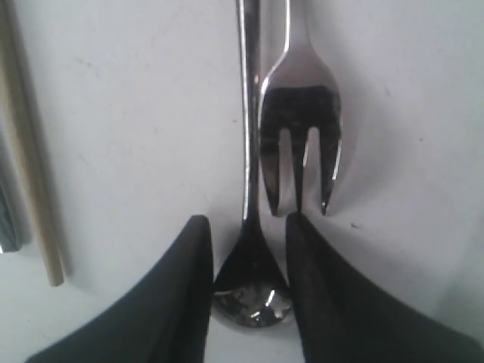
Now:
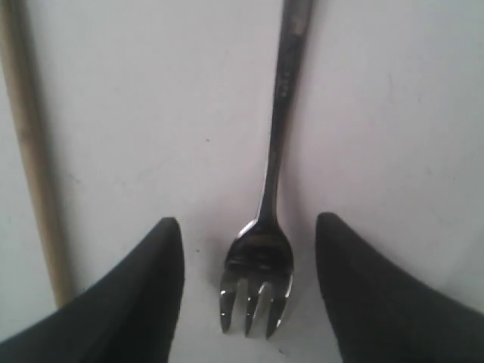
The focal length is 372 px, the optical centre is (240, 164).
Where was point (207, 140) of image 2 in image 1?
out of view
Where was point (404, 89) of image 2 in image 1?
out of view
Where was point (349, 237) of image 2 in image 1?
on the gripper
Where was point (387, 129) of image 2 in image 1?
out of view
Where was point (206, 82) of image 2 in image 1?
out of view
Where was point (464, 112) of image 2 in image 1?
out of view
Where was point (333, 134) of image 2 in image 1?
out of view
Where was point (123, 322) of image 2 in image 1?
on the gripper
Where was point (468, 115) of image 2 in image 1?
out of view
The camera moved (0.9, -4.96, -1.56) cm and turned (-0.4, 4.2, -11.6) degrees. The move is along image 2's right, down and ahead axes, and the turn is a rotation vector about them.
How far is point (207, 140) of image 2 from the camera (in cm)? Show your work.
In image 1: out of view, so can't triangulate
Depth: about 13.4 cm
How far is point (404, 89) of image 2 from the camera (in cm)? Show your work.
In image 1: out of view, so can't triangulate
Depth: about 12.9 cm
